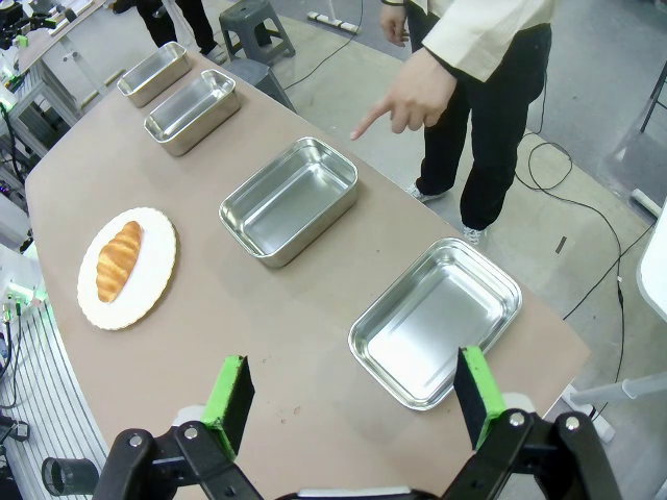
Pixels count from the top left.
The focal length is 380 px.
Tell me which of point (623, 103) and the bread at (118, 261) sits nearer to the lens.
The bread at (118, 261), by the look of it.
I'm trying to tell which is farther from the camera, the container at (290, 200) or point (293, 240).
Looks like the container at (290, 200).
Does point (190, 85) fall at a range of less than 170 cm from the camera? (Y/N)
Y.
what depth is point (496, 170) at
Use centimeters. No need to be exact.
Close to 104 cm.
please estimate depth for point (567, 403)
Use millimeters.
Looks like 1070 mm.
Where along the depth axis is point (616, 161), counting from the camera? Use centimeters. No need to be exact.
144 cm from the camera.
